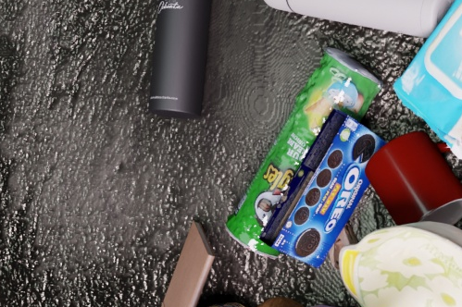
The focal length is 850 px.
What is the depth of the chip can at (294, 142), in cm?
89.2
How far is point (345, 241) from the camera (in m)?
0.874
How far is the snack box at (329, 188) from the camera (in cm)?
85.4
